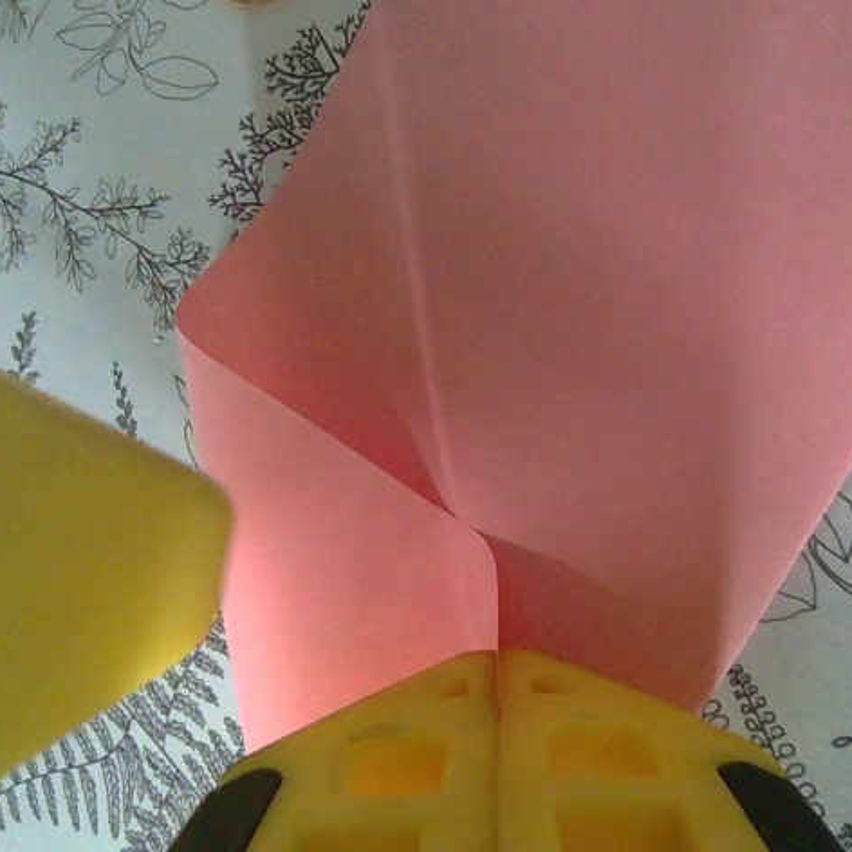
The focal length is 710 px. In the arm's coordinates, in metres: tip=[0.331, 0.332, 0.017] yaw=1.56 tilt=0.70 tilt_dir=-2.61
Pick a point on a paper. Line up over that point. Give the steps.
Paper: at (663, 311)
Spot straight below the gripper: (506, 681)
Gap right in the picture: about 0.023 m
Gap up in the picture: about 0.048 m
Picture right, in the arm's axes = (cos(yaw), sin(yaw)) = (cos(1.56), sin(1.56)) = (0.011, 1.000)
Picture up, in the arm's axes = (-sin(yaw), cos(yaw)) = (-1.000, 0.011)
Move = gap right * picture right + gap up * picture up = 0.023 * (0.011, 1.000) + 0.048 * (-1.000, 0.011) = (-0.048, 0.024) m
Goal = tip + move = (0.331, 0.332) + (-0.048, 0.024) = (0.283, 0.356) m
Length of the move = sqrt((-0.048)^2 + 0.024^2) = 0.054 m
Lined up already (within 0.02 m)? 0.054 >= 0.02, so no
